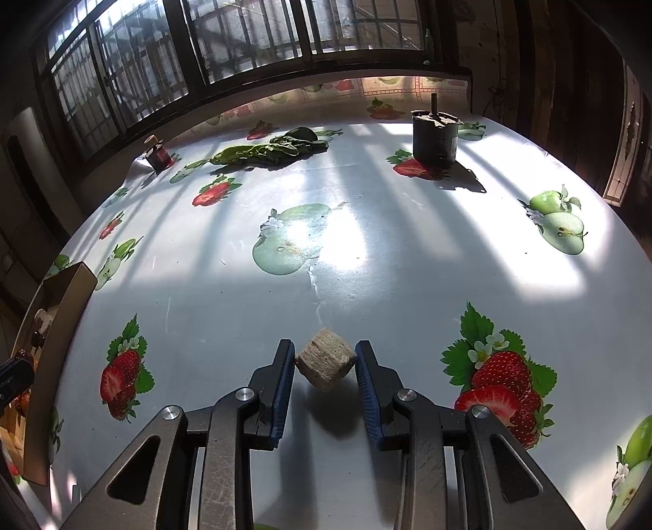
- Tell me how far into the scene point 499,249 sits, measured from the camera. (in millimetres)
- 161mm.
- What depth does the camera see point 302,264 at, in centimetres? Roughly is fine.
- 18cm.
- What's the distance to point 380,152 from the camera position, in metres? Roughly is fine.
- 0.30m.
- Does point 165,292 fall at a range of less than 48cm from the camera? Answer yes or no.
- Yes.
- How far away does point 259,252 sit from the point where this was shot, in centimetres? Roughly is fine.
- 20cm.
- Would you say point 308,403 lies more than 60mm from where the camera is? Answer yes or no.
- Yes.
